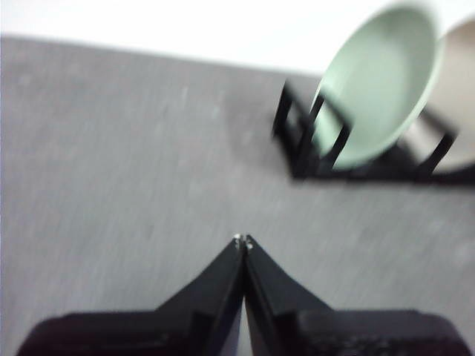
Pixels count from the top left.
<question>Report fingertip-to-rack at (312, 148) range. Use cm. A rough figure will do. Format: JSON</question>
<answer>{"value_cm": 29}</answer>
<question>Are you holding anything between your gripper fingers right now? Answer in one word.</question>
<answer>No</answer>
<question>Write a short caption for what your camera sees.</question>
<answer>A robot gripper points across a speckled tabletop toward plates standing in a black rack.</answer>
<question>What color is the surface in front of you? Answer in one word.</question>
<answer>Gray</answer>
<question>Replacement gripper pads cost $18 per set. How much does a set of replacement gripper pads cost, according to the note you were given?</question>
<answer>$18 per set</answer>
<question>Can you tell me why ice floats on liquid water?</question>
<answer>Ice floats because water expands as it freezes, making ice less dense than liquid water.</answer>
